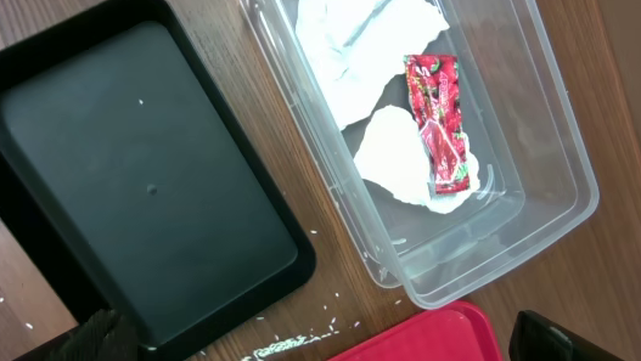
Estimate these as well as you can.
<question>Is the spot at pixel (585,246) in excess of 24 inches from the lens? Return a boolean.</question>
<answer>false</answer>
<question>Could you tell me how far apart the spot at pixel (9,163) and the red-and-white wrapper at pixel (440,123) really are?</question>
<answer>14.7 inches</answer>
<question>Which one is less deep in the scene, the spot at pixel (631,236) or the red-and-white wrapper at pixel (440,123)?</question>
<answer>the red-and-white wrapper at pixel (440,123)</answer>
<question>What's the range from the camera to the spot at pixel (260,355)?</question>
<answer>14.6 inches</answer>
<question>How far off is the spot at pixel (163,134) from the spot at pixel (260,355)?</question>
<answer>8.8 inches</answer>
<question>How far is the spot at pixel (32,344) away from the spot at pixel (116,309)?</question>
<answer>2.9 inches</answer>
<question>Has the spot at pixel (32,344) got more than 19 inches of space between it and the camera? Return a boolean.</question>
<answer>false</answer>
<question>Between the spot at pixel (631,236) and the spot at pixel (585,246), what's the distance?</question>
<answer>2.7 inches</answer>
